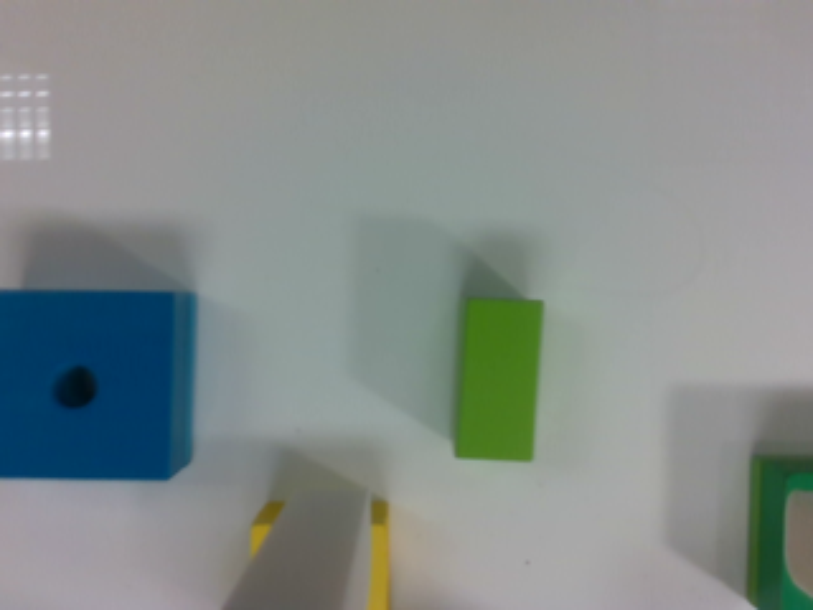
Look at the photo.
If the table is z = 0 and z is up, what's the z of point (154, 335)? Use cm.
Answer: 2.8
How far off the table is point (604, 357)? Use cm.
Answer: 0.0
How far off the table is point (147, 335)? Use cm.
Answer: 2.8
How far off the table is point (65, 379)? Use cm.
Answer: 2.1
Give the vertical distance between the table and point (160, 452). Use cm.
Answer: 2.7
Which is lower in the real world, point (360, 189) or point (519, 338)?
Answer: point (360, 189)
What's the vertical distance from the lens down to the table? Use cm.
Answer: 31.3
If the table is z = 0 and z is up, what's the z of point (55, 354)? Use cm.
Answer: 2.8
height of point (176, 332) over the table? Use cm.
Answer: 2.4
